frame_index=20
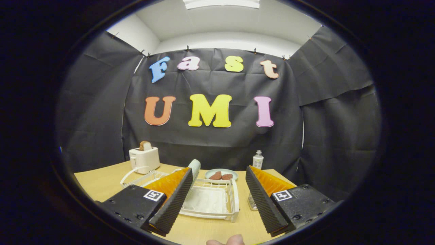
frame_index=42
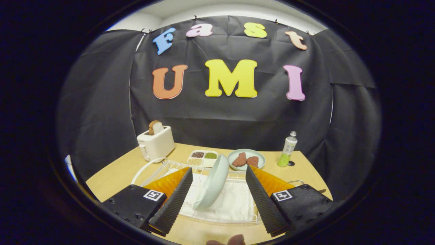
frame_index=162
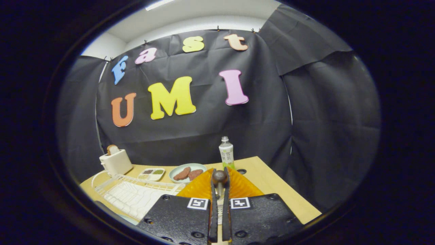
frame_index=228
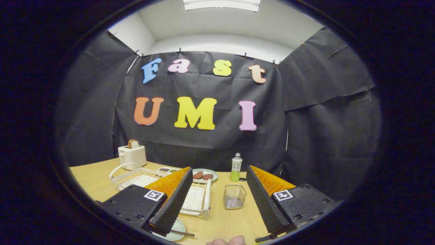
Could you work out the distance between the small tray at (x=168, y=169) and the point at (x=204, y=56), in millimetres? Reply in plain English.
About 1344 millimeters, straight-line.
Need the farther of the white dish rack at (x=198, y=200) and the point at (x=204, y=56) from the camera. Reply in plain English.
That would be the point at (x=204, y=56).
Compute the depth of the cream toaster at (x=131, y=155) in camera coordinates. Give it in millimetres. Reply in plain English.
Estimated at 493 millimeters.
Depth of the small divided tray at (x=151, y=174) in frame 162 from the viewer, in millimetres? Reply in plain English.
Looks like 475 millimeters.
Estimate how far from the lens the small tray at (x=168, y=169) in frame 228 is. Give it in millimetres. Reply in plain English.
It's 647 millimeters away.
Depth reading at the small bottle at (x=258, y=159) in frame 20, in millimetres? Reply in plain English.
The camera is 555 millimeters from the small bottle at (x=258, y=159) in frame 20.
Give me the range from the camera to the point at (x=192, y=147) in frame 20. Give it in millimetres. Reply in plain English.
Its depth is about 849 millimeters.
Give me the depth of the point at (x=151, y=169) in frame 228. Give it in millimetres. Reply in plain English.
582 millimeters, roughly.
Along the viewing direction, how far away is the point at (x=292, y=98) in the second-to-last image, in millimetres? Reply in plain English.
It's roughly 690 millimeters from the lens.
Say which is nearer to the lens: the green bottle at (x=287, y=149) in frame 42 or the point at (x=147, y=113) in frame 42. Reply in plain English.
The green bottle at (x=287, y=149) in frame 42 is closer to the camera.
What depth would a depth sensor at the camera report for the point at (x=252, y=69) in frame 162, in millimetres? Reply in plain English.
Roughly 738 millimeters from the viewpoint.
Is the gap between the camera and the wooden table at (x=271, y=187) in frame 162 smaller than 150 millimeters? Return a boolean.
false
